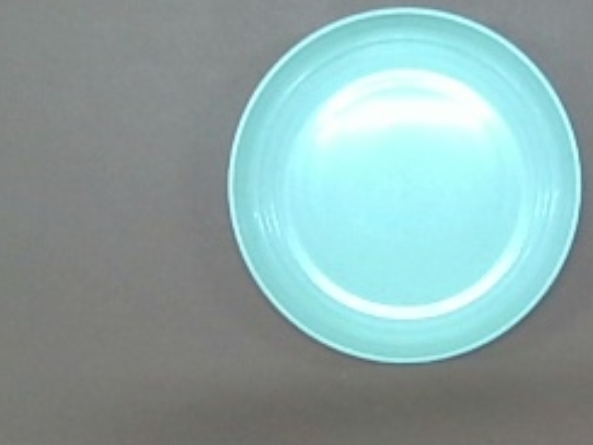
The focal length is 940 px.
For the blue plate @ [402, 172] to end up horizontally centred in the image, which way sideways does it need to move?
Left.
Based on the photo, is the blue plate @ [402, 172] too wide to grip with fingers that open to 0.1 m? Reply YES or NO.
YES.
